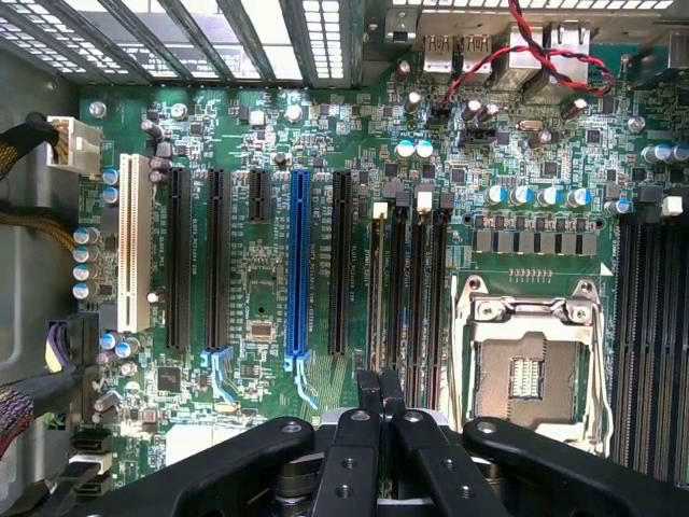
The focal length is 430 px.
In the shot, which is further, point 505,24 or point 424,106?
point 424,106

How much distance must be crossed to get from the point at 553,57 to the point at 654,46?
2.15 inches

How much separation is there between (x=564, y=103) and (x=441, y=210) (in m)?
0.09

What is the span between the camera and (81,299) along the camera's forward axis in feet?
0.71

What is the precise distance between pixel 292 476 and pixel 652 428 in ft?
0.67

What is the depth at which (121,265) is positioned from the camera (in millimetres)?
201

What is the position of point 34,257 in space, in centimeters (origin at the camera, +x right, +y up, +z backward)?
(-14.5, 0.3, -19.6)

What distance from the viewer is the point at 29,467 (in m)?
0.20

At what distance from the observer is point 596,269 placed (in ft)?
0.69

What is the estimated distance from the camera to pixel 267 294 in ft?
0.71

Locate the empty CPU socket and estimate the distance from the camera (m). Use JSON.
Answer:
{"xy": [528, 372], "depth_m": 0.212}

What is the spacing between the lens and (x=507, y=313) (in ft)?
0.69

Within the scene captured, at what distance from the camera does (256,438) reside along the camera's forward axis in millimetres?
97

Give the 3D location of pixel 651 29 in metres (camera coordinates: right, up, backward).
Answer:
(0.135, 0.102, -0.183)

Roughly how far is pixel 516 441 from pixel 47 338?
0.19 meters

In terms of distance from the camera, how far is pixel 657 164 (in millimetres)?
210

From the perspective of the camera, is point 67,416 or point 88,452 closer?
point 67,416
